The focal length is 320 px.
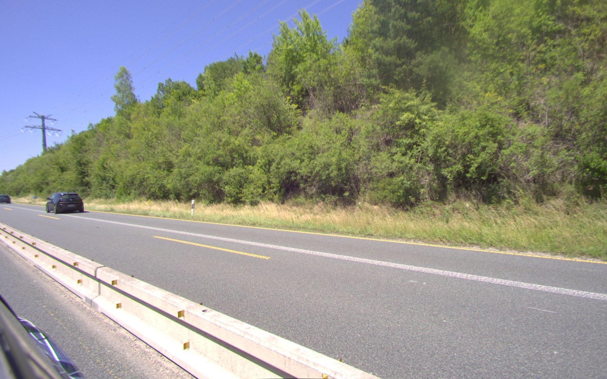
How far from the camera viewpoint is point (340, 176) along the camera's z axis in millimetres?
14160

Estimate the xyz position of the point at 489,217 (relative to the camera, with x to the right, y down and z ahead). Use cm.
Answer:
(612, 91, 1009)

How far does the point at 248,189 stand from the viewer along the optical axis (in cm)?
1904

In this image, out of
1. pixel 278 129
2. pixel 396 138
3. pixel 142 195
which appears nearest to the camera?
pixel 396 138

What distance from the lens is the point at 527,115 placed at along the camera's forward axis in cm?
1347

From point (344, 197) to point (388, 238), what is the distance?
5715mm

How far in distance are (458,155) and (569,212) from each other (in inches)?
179

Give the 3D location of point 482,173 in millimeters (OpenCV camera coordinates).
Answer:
(6750, -520, 11586)

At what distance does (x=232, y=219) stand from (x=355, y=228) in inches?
265

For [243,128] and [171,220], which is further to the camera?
[243,128]

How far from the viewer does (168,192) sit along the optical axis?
25.8m

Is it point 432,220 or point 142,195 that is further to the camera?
point 142,195

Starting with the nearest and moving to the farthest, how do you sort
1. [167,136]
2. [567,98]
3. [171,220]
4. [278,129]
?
[567,98] < [171,220] < [278,129] < [167,136]

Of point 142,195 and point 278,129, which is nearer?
point 278,129

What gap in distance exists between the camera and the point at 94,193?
124 ft

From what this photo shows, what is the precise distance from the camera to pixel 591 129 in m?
11.4

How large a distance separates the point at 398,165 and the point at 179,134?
24.5 meters

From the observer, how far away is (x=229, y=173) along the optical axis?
767 inches

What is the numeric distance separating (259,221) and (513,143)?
32.5ft

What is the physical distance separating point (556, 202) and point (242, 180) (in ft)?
49.1

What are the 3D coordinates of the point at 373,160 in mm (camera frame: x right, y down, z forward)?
(3252, -1183, 13768)

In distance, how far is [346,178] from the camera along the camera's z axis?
14363 millimetres

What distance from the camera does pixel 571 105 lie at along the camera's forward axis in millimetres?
10562
